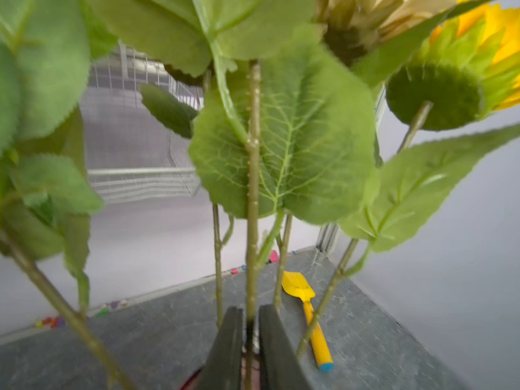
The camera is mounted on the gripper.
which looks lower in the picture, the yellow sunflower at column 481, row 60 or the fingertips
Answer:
the fingertips
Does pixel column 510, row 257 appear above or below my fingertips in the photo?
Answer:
above
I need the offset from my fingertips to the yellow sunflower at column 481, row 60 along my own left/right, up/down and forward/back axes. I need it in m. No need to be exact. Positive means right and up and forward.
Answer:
[0.12, 0.09, 0.07]
